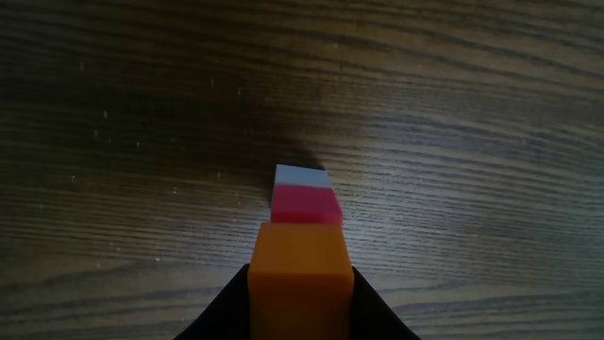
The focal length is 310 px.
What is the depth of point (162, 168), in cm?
15.4
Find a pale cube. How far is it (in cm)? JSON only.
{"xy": [302, 177], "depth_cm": 14.1}
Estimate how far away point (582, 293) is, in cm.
18.5
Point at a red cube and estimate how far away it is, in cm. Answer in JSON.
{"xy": [307, 202], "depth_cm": 11.1}
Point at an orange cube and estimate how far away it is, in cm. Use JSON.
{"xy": [300, 275], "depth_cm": 7.3}
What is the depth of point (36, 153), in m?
0.149
